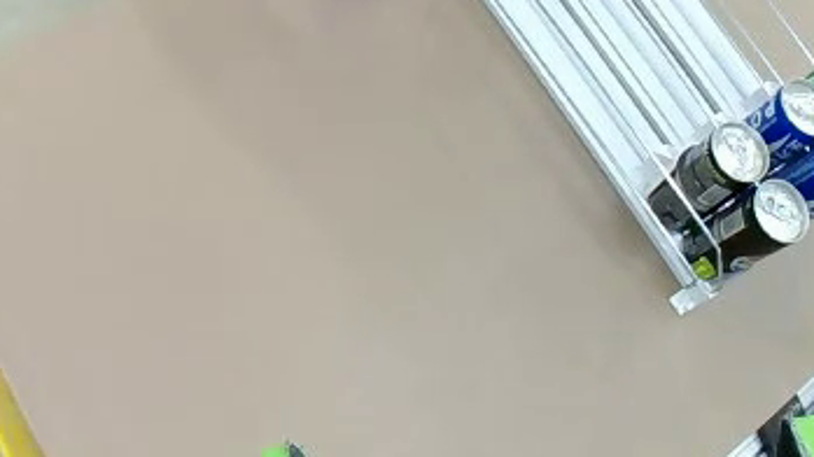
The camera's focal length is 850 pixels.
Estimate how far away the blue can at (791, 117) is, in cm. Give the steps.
True size ≈ 5.2 cm
Edge pixels: (777, 91), (808, 149)
Size in pixels = √((808 − 777)² + (149 − 91)²) = 66 px
Depth = focal length × true size / size in pixels = 850 × 5.2 / 66 = 67.0 cm
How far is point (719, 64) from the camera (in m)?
0.811
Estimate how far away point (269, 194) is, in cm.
63.7
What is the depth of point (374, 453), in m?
0.592
